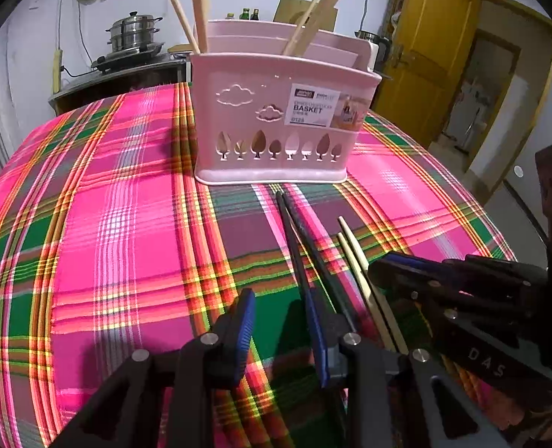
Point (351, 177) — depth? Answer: 225 mm
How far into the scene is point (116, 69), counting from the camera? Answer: 682 mm
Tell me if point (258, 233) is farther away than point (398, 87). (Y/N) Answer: N
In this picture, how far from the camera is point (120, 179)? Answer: 181 mm
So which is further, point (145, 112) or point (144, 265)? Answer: point (145, 112)
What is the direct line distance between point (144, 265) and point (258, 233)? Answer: 81 mm
